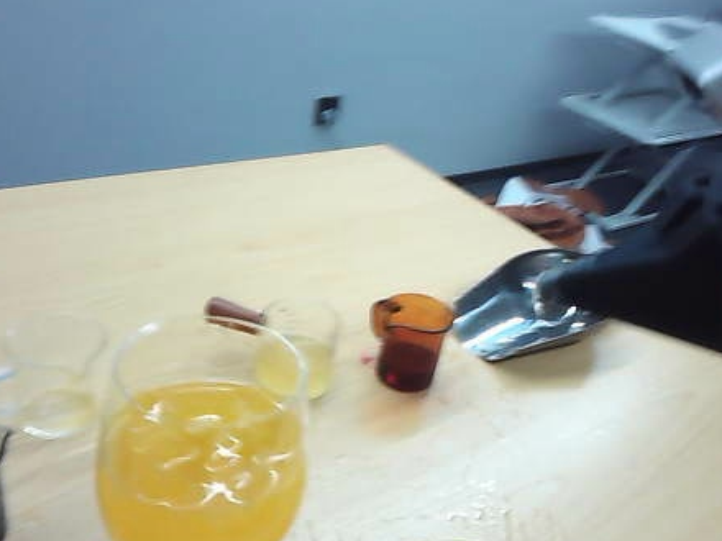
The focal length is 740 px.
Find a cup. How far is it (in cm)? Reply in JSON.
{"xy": [409, 322], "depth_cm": 58.4}
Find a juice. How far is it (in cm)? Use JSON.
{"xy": [201, 471], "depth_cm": 25.6}
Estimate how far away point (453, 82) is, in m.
2.745
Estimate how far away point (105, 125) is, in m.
1.933
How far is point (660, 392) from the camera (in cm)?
66.9
